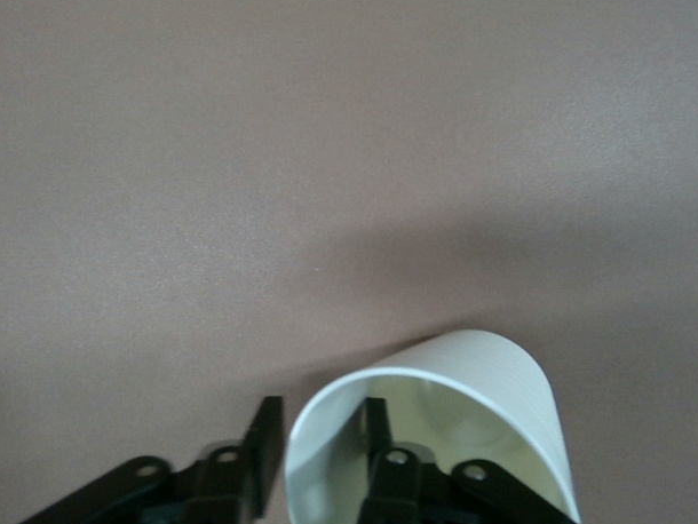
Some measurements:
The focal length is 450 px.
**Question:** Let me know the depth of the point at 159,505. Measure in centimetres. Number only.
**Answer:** 10.5

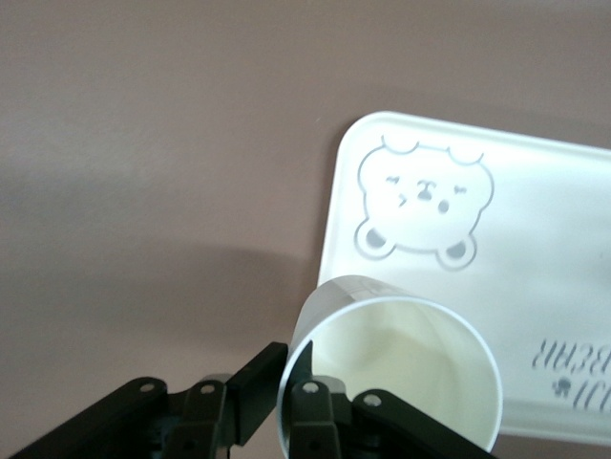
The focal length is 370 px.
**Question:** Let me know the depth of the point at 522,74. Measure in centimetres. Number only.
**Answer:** 26.9

